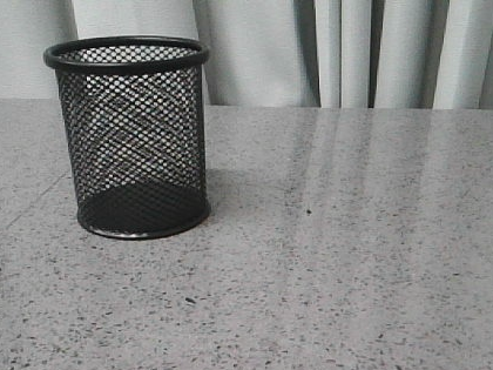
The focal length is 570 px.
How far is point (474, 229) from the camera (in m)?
0.335
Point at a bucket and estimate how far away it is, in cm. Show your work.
Pixel: (132, 135)
Edges: (65, 139), (204, 137)
Apparent size = sqrt((204 - 65)^2 + (139 - 137)^2) = 139 px
Physical size ≈ 7.8 cm
Distance from the camera = focal length * physical size / apparent size = 570 * 7.8 / 139 = 32.0 cm
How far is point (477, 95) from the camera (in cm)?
58.6
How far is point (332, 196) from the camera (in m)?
0.382
